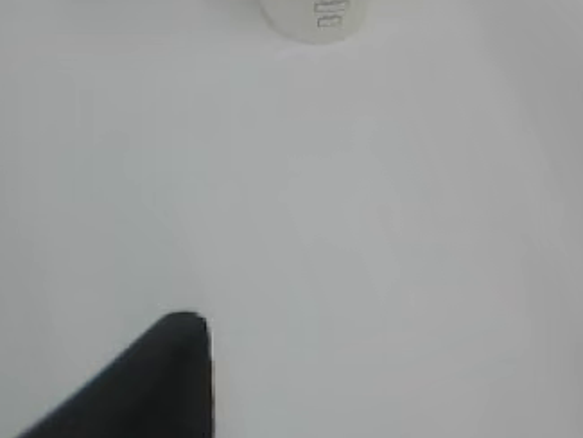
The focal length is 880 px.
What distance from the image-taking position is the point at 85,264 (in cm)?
40.9

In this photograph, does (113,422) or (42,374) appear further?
(42,374)

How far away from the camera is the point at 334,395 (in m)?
0.38

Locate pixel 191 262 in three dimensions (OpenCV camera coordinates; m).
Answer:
(-0.045, 0.019, 0.410)

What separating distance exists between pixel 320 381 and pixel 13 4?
0.26 metres

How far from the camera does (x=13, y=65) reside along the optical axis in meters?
0.46

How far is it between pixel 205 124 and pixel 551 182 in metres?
0.18

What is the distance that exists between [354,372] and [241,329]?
0.05 metres

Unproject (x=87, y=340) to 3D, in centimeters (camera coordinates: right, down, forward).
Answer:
(-8.5, 5.0, 39.3)

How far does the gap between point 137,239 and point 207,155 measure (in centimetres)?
5.3

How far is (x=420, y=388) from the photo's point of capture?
0.39 metres

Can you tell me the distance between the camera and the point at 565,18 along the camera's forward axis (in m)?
0.48

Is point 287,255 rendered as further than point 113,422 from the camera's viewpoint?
Yes

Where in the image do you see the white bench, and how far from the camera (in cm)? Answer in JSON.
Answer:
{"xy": [420, 192], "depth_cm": 42.9}

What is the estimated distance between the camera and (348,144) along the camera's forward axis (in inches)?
17.36

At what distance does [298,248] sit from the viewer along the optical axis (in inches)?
16.29

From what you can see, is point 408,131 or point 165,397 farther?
point 408,131

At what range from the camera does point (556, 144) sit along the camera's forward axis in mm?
444
